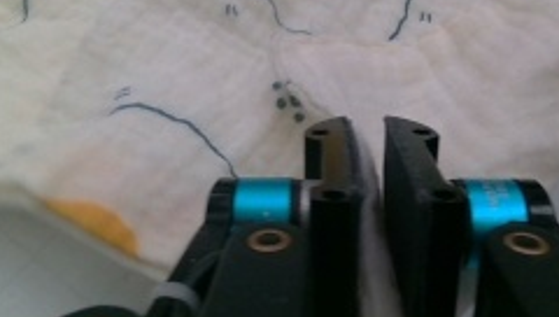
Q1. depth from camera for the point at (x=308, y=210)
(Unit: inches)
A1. 3.2in

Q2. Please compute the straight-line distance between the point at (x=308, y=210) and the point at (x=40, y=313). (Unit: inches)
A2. 3.4in

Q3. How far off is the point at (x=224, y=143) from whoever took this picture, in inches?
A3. 5.7in

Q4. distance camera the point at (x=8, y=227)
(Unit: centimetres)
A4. 13.3cm

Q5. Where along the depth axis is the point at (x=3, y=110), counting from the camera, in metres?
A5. 0.158m

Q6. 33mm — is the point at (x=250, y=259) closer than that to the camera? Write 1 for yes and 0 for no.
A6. 0

